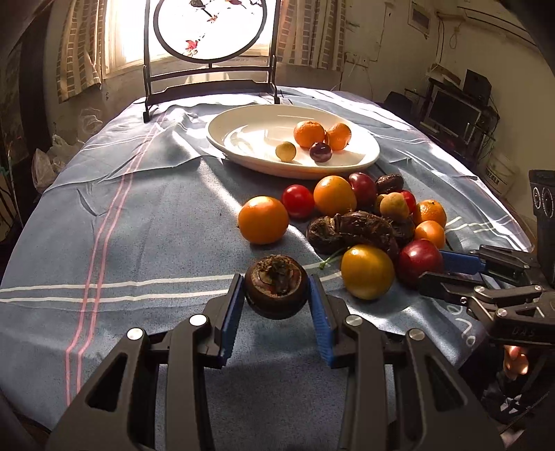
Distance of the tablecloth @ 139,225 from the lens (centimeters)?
About 17.5 cm
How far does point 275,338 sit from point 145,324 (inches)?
About 3.4 in
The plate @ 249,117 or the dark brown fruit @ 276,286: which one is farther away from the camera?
The plate
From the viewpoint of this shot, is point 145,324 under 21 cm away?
Yes
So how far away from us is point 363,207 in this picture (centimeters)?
About 20.2 cm
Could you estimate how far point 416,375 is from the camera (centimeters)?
About 4.4 cm
